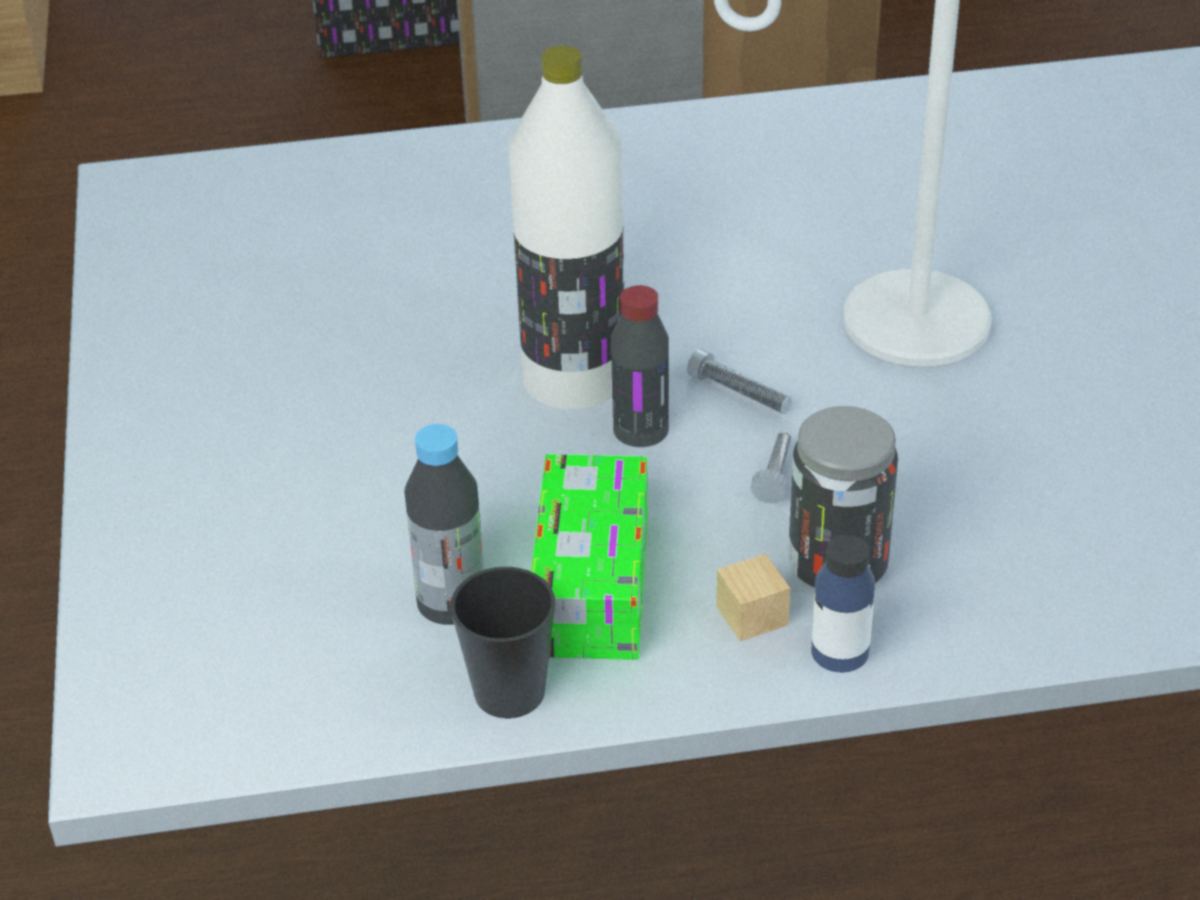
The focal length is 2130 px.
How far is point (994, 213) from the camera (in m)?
1.97
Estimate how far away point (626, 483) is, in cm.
160.8
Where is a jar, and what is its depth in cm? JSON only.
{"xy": [842, 487], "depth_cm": 152.9}
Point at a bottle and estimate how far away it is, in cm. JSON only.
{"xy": [441, 522], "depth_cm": 151.9}
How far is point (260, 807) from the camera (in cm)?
148.4
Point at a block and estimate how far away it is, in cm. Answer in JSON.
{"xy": [753, 597], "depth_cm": 154.7}
